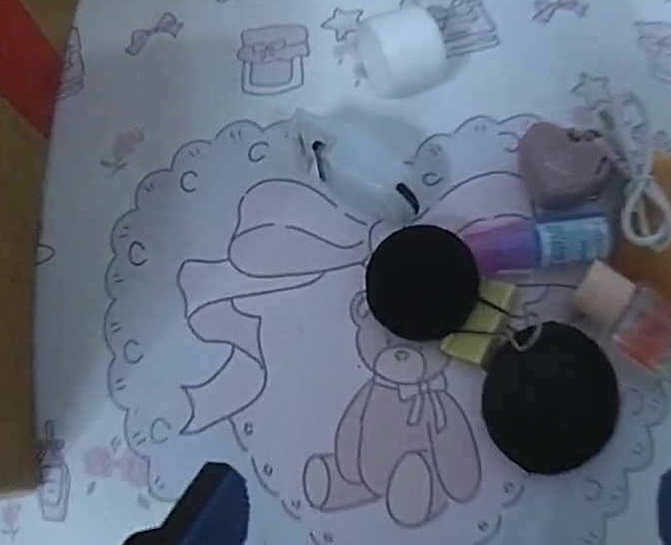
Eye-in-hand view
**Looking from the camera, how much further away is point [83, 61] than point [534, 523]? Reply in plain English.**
Roughly 61 mm.

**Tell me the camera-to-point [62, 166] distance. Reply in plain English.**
Roughly 257 mm from the viewpoint.

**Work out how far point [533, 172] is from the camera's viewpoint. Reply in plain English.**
224 mm from the camera.

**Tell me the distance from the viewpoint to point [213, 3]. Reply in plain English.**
Roughly 273 mm.

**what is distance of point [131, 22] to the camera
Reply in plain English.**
Somewhere near 274 mm.

